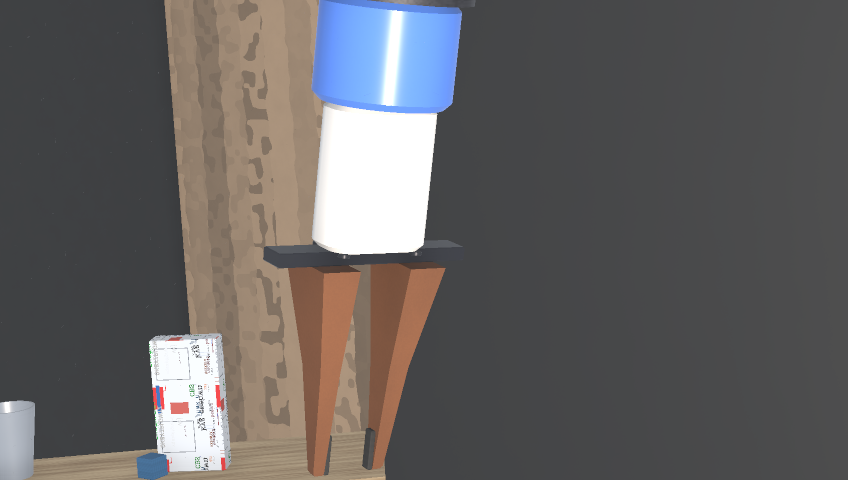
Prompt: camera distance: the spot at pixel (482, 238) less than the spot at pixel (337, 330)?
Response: No.

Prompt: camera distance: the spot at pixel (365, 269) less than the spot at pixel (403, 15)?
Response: No.

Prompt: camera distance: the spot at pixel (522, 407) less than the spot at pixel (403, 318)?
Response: No.

